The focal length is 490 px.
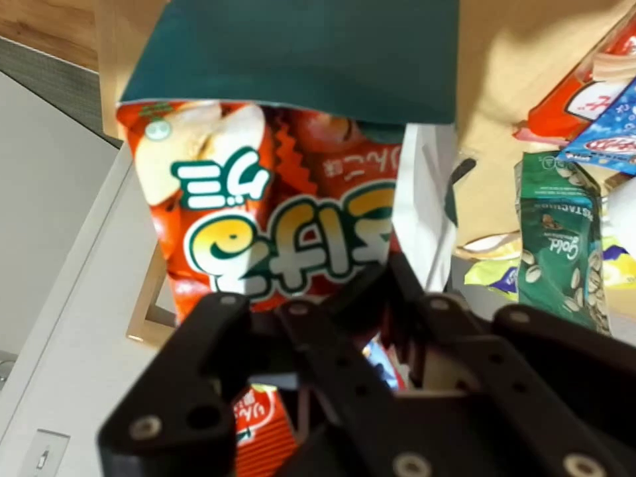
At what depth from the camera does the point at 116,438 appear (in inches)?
3.12

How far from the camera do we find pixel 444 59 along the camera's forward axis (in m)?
0.163

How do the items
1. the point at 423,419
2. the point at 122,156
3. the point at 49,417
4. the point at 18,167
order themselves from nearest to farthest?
the point at 423,419, the point at 49,417, the point at 122,156, the point at 18,167

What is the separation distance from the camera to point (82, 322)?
1.122 metres

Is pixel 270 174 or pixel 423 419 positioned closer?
pixel 423 419

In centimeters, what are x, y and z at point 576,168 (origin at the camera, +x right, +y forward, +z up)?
(26.8, 51.8, 7.3)

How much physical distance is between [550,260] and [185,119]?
1.337 feet

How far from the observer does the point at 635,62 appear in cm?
38.3

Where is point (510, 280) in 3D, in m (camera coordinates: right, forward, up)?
(0.267, 0.689, -0.059)

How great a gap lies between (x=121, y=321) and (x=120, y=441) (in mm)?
1165

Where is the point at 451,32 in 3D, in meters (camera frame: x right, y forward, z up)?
(0.046, 0.169, 0.071)

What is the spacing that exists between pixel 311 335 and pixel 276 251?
0.044 m

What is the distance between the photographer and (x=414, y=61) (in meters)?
0.159

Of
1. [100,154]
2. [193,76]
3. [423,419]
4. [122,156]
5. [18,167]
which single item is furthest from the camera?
[100,154]

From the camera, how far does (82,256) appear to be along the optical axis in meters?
1.195

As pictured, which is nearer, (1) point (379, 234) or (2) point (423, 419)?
(2) point (423, 419)

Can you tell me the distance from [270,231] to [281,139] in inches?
1.10

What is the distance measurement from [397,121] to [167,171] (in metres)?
0.069

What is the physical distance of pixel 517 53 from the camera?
421 millimetres

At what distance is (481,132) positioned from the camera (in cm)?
51.2

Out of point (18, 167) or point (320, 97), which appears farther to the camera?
point (18, 167)

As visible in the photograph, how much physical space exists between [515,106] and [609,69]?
90mm

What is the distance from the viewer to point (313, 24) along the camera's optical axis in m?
0.155
